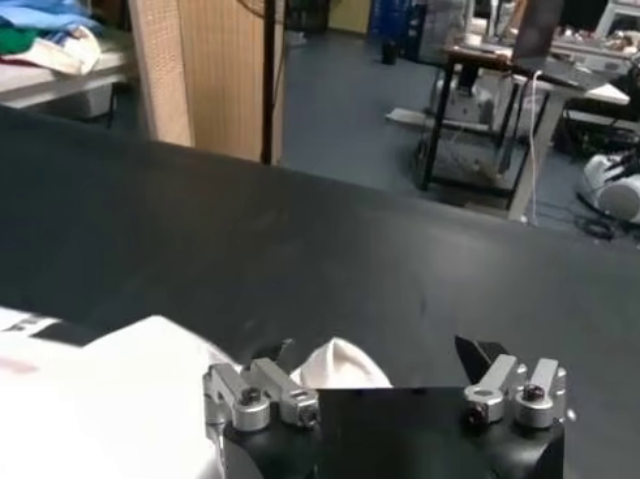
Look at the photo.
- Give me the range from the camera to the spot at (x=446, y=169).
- 2.7 meters
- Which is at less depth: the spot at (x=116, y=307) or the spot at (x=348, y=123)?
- the spot at (x=116, y=307)
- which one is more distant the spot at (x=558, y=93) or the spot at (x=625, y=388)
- the spot at (x=558, y=93)
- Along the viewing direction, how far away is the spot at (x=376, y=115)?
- 3.6 meters
